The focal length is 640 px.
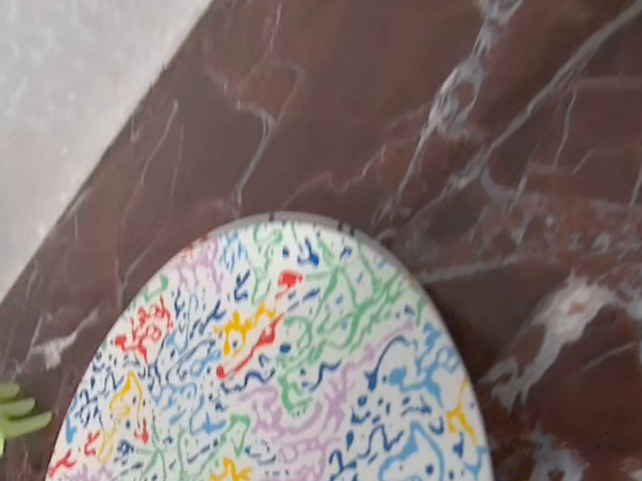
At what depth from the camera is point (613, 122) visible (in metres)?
0.259

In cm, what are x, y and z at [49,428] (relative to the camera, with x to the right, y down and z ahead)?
(-18.6, 12.0, 40.7)

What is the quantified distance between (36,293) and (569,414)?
39.7cm

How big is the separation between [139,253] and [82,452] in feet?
0.429

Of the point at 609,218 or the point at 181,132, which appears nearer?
the point at 609,218

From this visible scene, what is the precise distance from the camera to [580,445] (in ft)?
0.724

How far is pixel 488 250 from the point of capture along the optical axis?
268mm

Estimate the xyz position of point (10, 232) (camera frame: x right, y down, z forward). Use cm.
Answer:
(-26.3, -0.6, 51.9)

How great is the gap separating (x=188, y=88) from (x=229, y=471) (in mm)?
264

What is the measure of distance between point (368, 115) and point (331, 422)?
0.503ft

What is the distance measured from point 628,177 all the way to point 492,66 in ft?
0.260

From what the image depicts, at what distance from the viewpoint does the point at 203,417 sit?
0.931 feet

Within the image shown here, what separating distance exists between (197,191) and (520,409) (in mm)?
234

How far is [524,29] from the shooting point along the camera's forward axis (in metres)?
0.299

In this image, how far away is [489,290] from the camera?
26.1 centimetres

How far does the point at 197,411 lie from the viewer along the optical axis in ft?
0.943

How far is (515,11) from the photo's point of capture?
0.305 meters

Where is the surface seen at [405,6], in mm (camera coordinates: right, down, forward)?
(38, -104, 346)

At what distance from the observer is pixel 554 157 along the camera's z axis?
0.267m
